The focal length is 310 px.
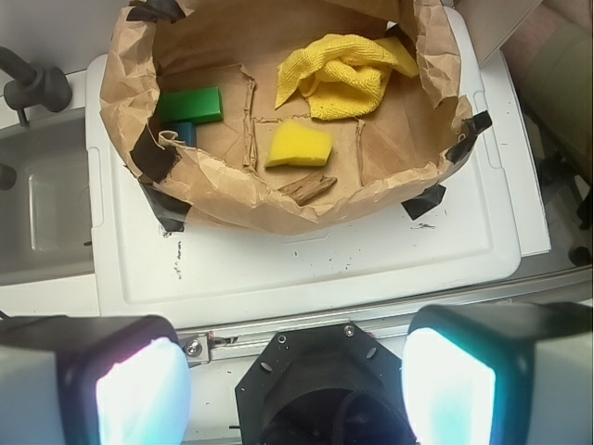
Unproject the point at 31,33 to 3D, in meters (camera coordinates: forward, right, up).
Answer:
(0.279, -0.260, 0.200)

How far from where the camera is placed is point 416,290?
28.2cm

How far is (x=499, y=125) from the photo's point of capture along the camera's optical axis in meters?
0.298

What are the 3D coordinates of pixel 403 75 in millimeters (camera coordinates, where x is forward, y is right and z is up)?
(289, 118, 147)

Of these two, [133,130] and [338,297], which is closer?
[133,130]

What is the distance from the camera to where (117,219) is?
0.308 metres

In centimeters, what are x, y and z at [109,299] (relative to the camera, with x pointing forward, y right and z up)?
(30.2, -17.4, -7.4)

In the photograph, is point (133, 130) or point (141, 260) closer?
point (133, 130)

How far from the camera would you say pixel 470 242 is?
0.285 metres

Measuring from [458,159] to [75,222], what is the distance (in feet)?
1.252

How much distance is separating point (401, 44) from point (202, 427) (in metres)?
0.407

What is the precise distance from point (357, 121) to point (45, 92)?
0.338m

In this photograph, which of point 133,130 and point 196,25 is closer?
point 133,130

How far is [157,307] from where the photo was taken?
0.974 ft

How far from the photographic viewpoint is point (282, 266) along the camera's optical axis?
0.957 feet

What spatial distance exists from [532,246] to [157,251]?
0.369m

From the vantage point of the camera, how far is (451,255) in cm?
28.5

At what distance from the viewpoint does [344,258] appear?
28.9 cm

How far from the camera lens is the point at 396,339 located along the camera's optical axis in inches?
11.10

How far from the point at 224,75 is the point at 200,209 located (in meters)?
0.188

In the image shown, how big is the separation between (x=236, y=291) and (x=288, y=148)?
14.3 centimetres
